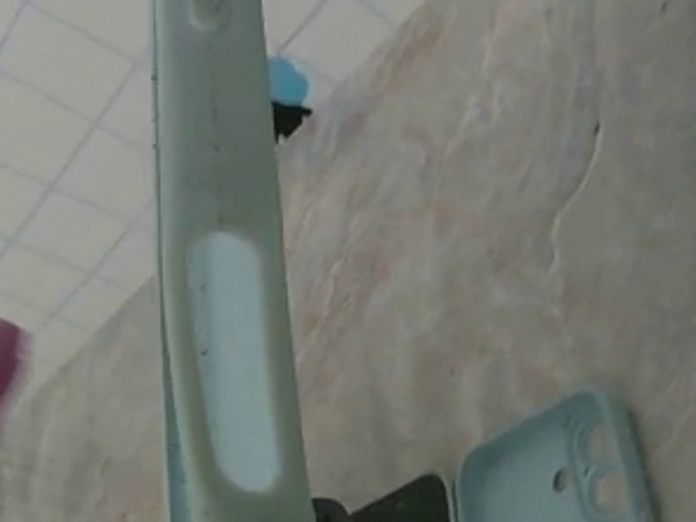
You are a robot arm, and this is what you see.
depth of the spot at (661, 334)
a: 19 inches
b: 5 inches
c: 13 inches
d: 8 inches
c

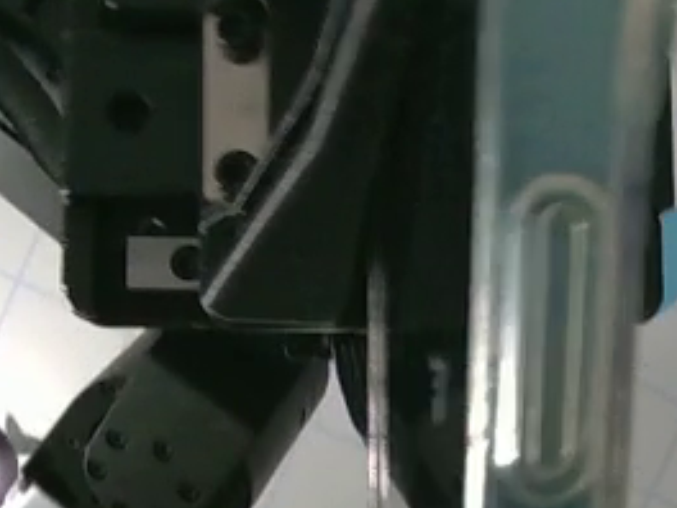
depth of the spot at (208, 334)
a: 4 inches
b: 11 inches
c: 6 inches
b

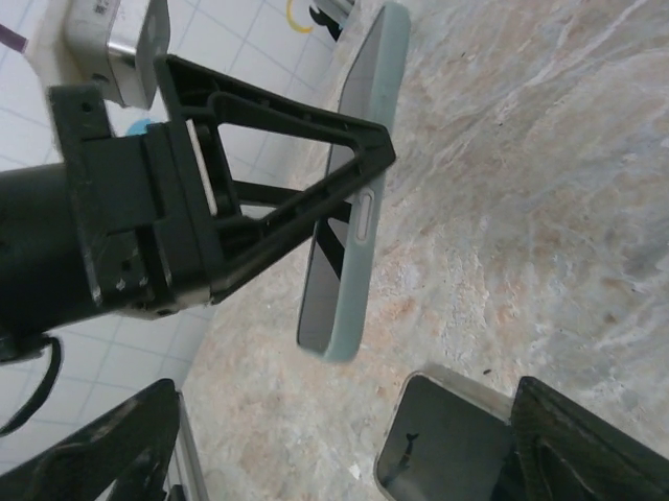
depth of the spot at (277, 140)
a: 17 inches
b: 28 inches
b

